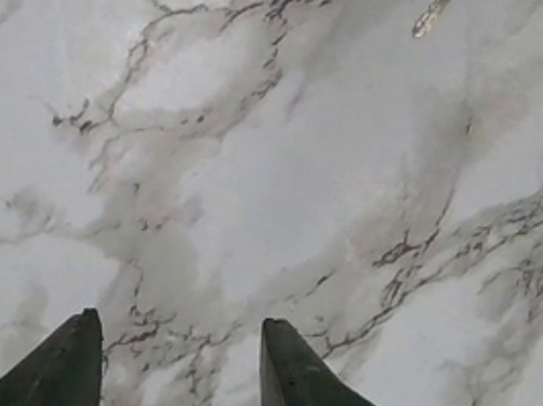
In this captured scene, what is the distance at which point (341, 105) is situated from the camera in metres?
0.259

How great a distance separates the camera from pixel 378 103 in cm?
25.8

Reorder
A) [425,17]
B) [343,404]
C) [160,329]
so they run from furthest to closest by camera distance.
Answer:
[160,329] > [425,17] > [343,404]

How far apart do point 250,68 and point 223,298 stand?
0.084 metres

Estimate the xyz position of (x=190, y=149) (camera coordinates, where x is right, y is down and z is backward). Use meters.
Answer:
(-0.027, -0.018, -0.268)

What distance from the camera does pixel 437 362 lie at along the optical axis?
290 mm

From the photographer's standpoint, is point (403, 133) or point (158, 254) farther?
point (158, 254)

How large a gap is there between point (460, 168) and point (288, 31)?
7.1 cm

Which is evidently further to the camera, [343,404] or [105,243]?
[105,243]

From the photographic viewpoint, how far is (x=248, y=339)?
29.3 centimetres

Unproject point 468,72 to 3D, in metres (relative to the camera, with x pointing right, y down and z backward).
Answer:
(0.060, -0.040, -0.253)

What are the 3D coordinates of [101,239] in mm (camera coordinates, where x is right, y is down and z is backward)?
(-61, 13, -283)

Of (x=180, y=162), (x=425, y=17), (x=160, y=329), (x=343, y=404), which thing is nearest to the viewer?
(x=343, y=404)

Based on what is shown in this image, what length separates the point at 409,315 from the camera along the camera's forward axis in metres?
0.284

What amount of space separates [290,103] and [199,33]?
0.037 m

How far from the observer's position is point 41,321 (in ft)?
0.974

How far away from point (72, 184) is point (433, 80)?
0.126 meters

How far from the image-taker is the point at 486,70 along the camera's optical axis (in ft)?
0.827

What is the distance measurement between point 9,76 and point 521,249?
7.11 inches

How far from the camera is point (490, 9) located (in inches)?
9.67

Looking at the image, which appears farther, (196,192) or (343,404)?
(196,192)

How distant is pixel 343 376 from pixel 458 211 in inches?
2.96

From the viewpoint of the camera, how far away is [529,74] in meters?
0.252
